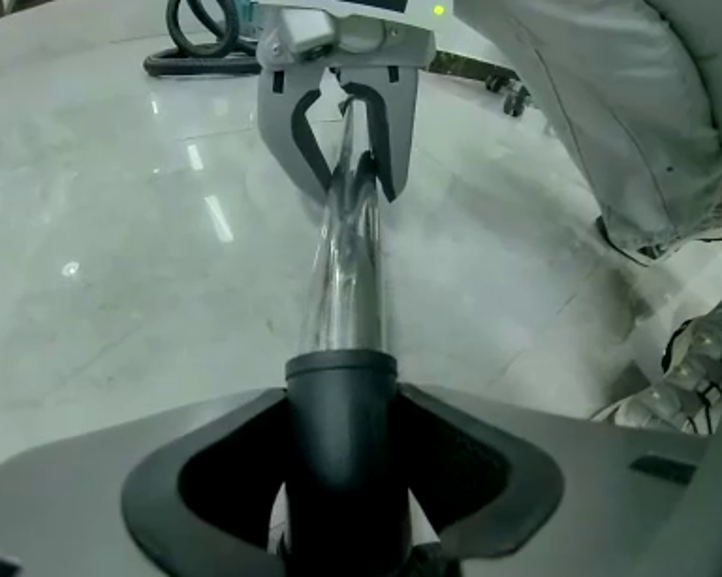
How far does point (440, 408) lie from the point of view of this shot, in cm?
9.3

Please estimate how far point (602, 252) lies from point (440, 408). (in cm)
38.5

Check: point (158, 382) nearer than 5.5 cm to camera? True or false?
false

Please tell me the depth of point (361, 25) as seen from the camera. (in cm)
11.0

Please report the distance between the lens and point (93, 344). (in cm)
13.4

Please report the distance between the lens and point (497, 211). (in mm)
320

